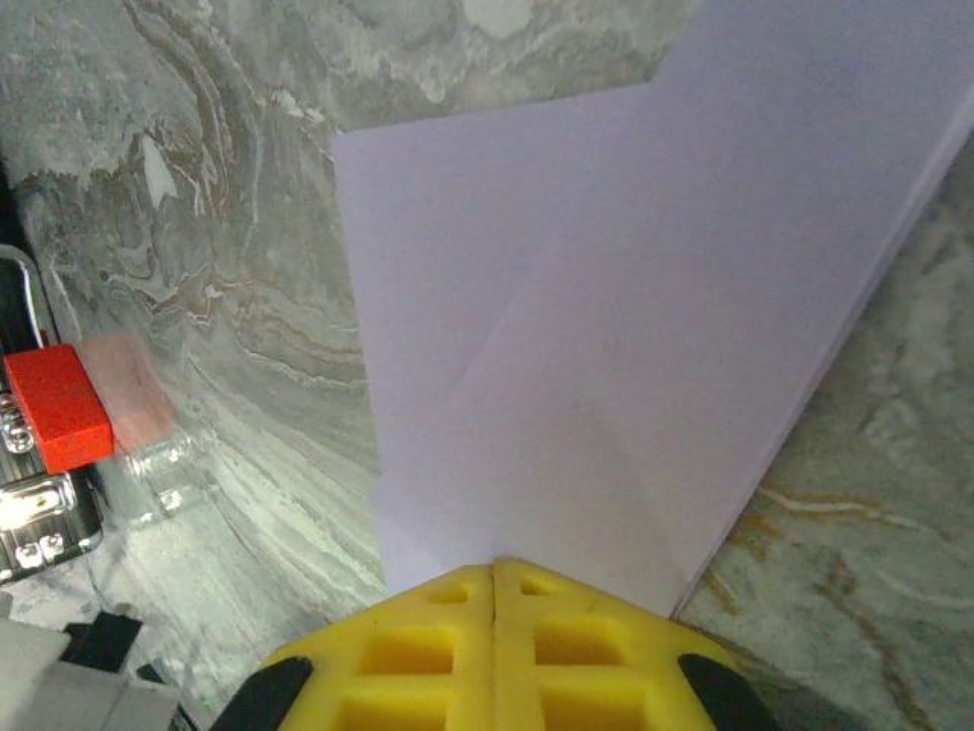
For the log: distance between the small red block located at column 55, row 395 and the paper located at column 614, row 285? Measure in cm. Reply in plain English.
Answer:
The small red block located at column 55, row 395 and the paper located at column 614, row 285 sit about 33 cm from each other.
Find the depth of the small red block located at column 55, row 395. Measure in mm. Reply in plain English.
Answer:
The estimated depth of the small red block located at column 55, row 395 from the camera is 298 mm.
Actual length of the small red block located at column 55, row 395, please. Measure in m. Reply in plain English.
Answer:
The object referred to as the small red block located at column 55, row 395 is roughly 0.06 m long.
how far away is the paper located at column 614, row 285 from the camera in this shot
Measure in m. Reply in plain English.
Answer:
The paper located at column 614, row 285 is at a depth of 0.07 m.
